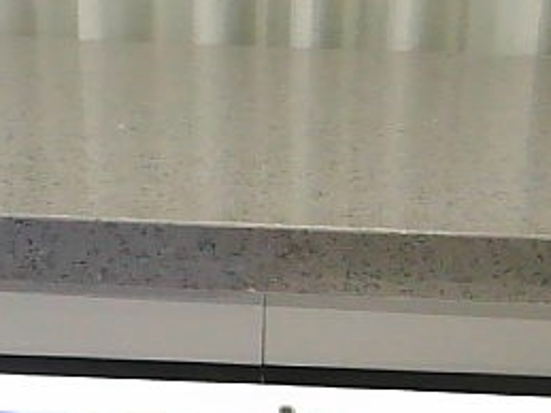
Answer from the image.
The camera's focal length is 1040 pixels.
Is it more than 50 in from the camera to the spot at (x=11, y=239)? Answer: No
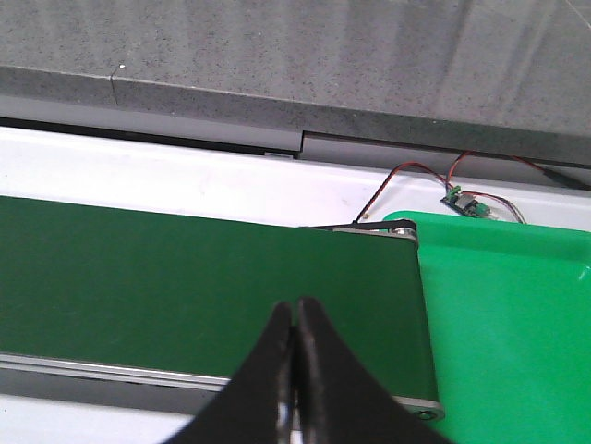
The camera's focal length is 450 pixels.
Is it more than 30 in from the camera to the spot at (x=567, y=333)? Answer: No
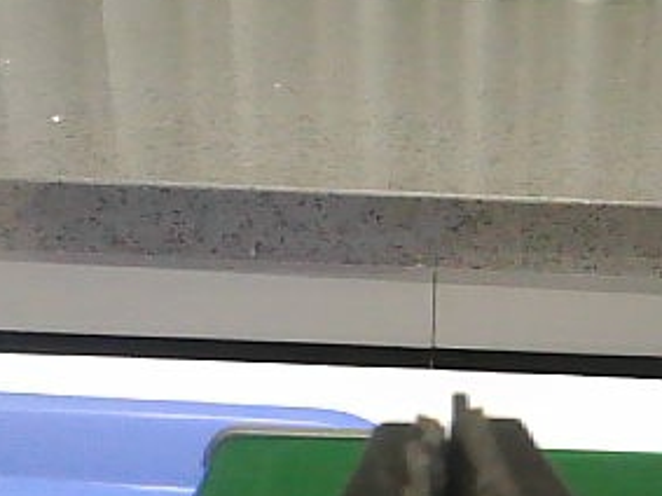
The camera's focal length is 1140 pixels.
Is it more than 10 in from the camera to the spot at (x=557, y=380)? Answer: Yes
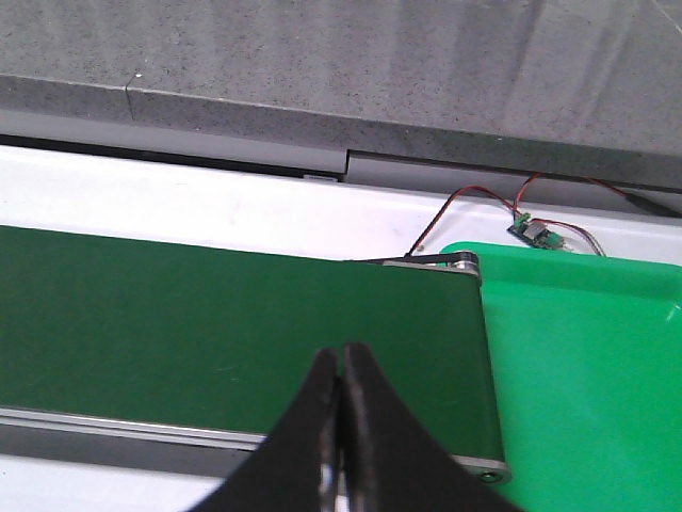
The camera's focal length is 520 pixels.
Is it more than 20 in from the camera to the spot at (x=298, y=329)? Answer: No
